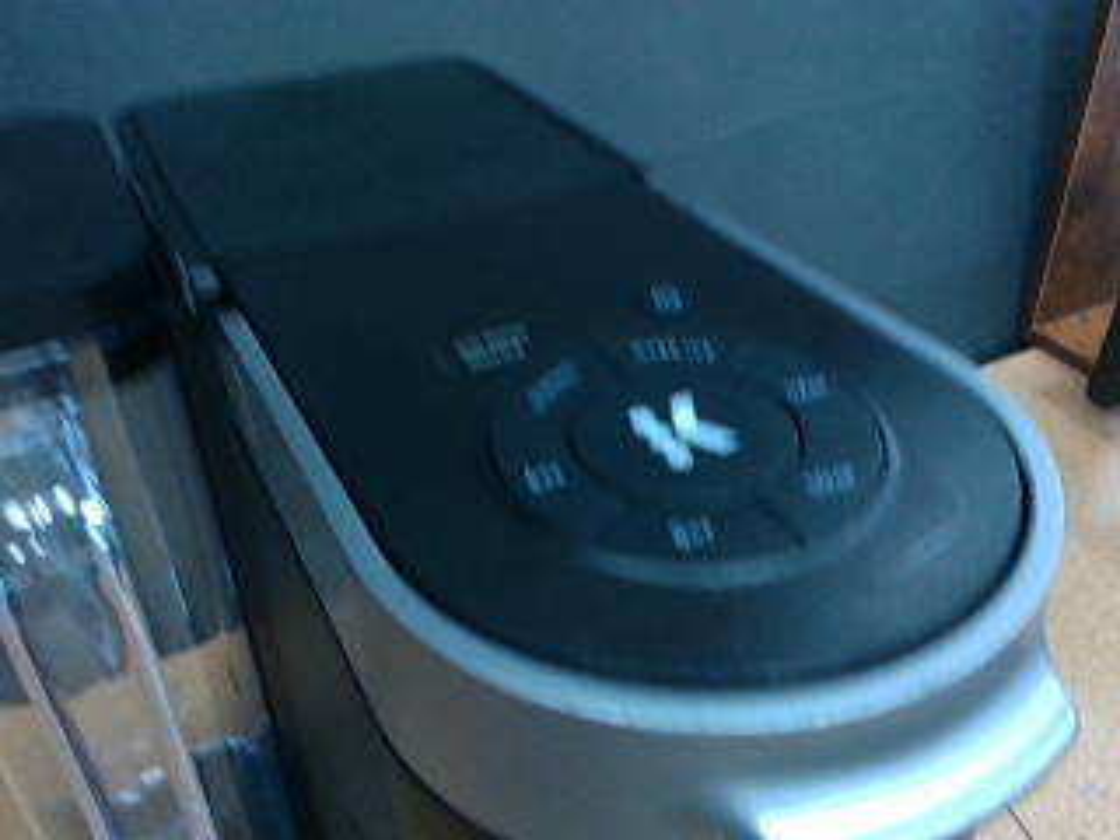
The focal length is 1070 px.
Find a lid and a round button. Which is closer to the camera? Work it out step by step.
Lid: at (75, 250), depth: about 24.4 cm
Round button: at (687, 446), depth: about 17.7 cm
Depths: 17.7 < 24.4
Answer: round button
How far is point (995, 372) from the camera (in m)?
0.78
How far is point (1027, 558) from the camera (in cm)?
15.6
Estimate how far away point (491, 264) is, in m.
0.24
